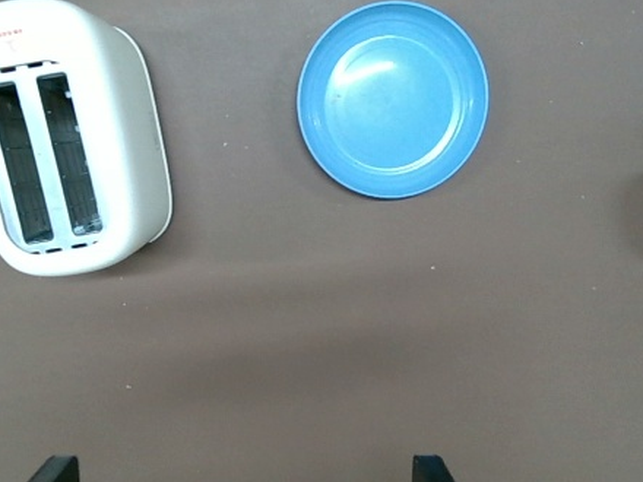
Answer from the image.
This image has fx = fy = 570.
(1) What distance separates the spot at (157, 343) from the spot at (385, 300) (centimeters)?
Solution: 26.7 cm
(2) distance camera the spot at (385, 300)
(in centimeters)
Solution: 65.3 cm
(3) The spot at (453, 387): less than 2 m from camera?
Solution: Yes
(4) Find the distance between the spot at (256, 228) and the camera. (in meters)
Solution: 0.627 m
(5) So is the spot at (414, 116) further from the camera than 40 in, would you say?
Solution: No
